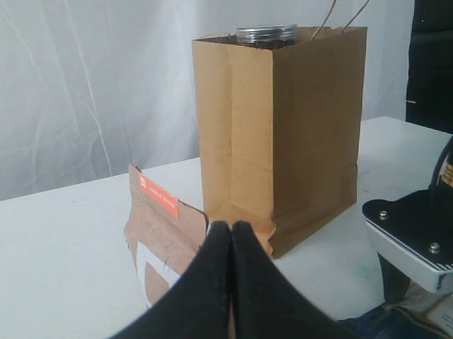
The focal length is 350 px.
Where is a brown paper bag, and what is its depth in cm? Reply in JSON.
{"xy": [280, 109], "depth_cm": 35.5}
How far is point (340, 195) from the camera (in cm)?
51.9
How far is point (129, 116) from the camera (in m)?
0.809
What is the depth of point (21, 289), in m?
0.424
